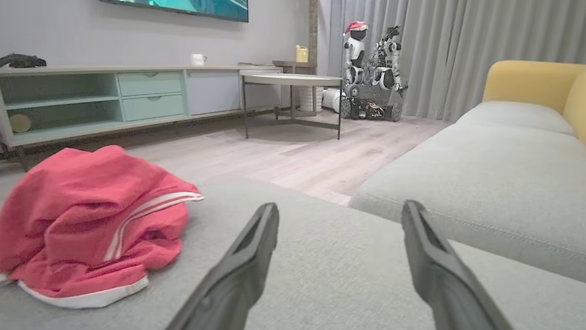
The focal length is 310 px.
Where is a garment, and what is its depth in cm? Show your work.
Location: (86, 228)
Edges: (12, 190), (164, 267)
Apparent size = √((164 − 12)² + (267 − 190)²) = 170 px
Real size ≈ 16.1 cm
Distance from the camera = focal length × real size ÷ apparent size = 310 × 16.1 ÷ 170 = 29.4 cm
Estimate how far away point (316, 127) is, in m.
2.840
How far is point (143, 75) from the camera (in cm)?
190.7
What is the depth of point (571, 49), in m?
2.819
